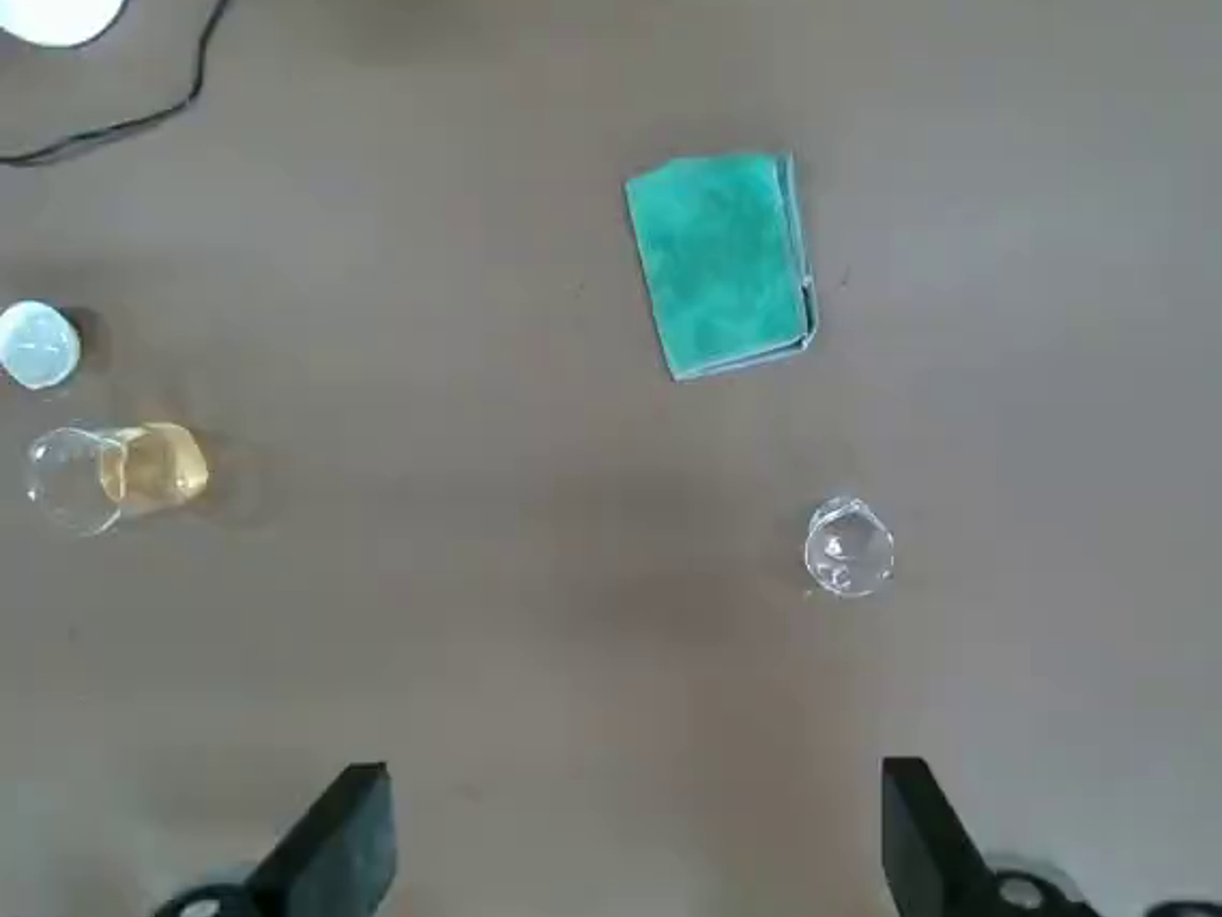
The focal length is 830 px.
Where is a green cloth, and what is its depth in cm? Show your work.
Pixel: (718, 224)
Opposite edges: (705, 157), (740, 366)
Span in pixels = sqrt((740 - 705)^2 + (366 - 157)^2) = 212 px
Real span: about 14.8 cm
Depth = focal length * real span / span in pixels = 830 * 14.8 / 212 = 57.9 cm
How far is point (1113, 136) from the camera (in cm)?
56.0
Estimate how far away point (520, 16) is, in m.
0.60
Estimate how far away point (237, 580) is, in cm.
70.0
